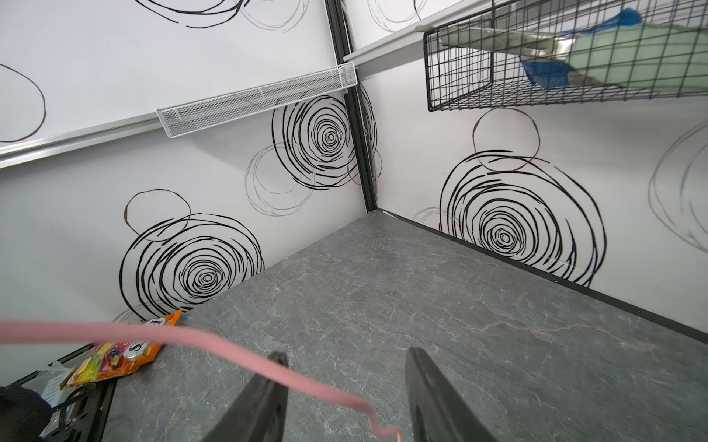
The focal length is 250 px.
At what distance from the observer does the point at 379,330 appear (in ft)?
1.384

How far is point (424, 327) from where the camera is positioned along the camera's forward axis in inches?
16.07

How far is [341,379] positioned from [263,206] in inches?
18.72

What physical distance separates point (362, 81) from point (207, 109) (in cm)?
43.1

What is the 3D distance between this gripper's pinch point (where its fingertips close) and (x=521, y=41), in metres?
0.298

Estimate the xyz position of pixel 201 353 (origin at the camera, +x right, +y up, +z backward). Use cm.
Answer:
(-27.3, -23.7, -46.7)

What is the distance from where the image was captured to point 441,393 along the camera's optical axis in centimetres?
6.9

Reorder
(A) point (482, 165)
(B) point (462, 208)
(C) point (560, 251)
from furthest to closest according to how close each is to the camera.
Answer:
(B) point (462, 208) > (A) point (482, 165) > (C) point (560, 251)

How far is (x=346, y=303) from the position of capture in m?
0.493

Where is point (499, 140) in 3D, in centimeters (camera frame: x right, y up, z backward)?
(29.4, 14.3, -47.4)

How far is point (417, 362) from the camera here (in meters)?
0.083

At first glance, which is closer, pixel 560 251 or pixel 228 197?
pixel 560 251

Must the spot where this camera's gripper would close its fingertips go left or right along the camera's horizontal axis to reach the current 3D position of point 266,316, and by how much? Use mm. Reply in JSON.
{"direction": "left", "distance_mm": 165}

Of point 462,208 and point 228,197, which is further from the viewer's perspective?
point 228,197

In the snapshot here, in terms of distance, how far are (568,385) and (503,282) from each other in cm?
17.2

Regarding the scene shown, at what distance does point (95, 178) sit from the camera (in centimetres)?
50.1

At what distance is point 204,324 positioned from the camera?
53.3 centimetres

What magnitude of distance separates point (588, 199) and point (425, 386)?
485mm

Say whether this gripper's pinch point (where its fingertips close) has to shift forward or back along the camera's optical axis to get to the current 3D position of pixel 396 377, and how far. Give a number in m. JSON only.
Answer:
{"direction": "forward", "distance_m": 0.256}

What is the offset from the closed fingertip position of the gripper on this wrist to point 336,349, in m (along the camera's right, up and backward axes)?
(-0.015, -0.151, -0.315)

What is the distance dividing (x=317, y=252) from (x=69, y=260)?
0.522m

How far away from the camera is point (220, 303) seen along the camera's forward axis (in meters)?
0.583

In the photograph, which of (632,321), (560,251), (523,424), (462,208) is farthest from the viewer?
(462,208)

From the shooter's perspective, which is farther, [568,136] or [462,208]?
[462,208]

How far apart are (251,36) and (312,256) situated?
522 mm

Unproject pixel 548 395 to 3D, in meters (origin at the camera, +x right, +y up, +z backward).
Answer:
(0.241, -0.196, -0.293)

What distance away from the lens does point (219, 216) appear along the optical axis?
0.643 m
